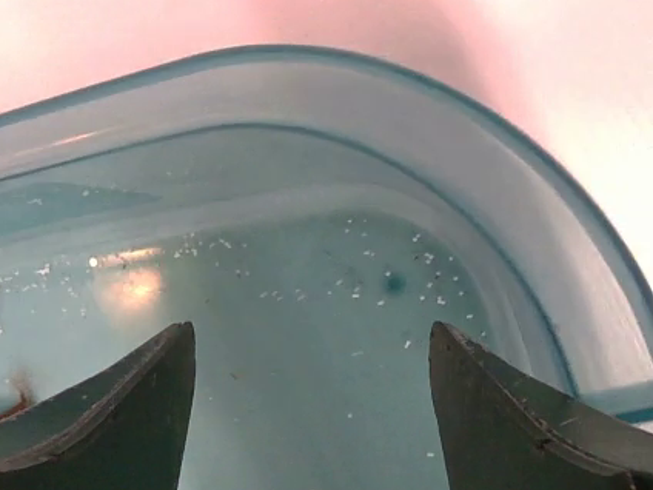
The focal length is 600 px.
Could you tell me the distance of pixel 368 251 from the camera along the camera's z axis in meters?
0.19

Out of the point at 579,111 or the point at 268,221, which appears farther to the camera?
the point at 268,221

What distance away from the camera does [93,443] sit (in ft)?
0.27

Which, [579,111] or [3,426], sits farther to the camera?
[579,111]

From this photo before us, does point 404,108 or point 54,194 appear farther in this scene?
point 54,194

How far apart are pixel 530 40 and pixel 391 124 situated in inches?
1.75

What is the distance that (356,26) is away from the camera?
0.610 feet

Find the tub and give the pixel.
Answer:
[324,67]

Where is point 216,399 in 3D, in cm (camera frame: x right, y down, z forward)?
(-4.0, 5.6, 21.6)

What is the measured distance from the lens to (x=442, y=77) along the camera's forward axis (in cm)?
17.8

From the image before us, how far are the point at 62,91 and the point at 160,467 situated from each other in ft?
0.53

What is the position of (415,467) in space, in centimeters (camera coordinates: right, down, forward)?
(2.9, 7.2, 19.3)

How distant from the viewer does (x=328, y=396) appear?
20.1 centimetres

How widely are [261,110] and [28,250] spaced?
11.6 centimetres

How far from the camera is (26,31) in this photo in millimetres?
227

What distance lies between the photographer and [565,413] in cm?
9.0

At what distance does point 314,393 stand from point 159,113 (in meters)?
0.11

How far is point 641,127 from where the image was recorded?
0.16 meters
